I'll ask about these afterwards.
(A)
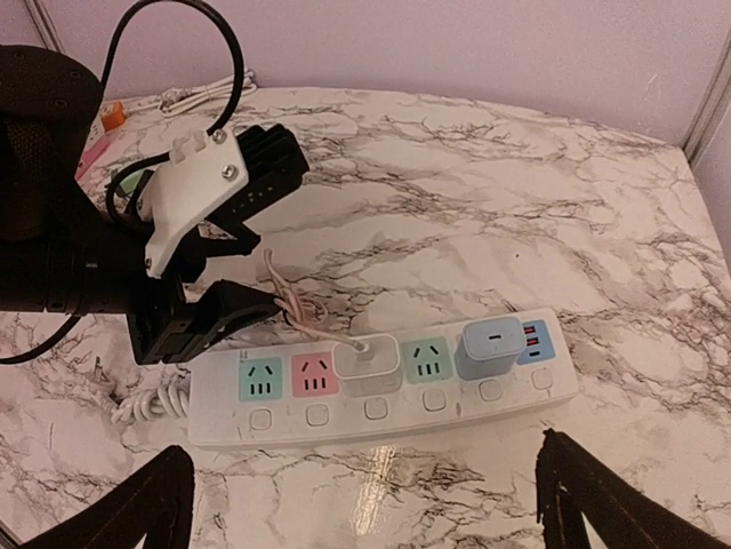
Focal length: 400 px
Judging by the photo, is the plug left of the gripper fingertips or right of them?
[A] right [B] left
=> [A] right
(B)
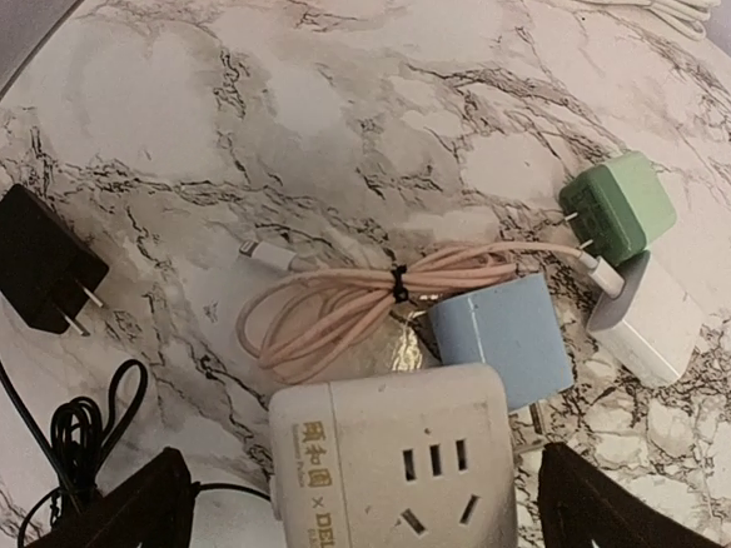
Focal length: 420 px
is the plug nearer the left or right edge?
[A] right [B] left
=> [B] left
